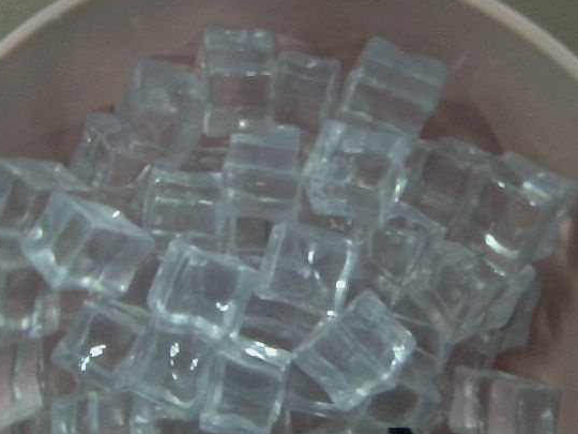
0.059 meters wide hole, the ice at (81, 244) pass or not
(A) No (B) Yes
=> B
